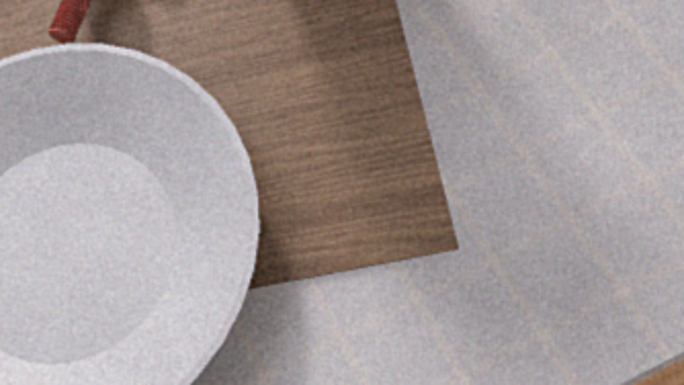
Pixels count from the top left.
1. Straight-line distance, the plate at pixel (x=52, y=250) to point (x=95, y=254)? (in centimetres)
roughly 1.9cm
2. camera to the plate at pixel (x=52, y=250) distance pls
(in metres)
0.288m or so.
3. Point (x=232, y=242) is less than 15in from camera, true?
yes
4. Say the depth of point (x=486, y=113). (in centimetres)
It's 30.5cm away.
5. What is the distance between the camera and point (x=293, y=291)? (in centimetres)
Depth: 28.2cm.
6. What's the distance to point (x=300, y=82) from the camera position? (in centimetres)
It's about 31.5cm away.
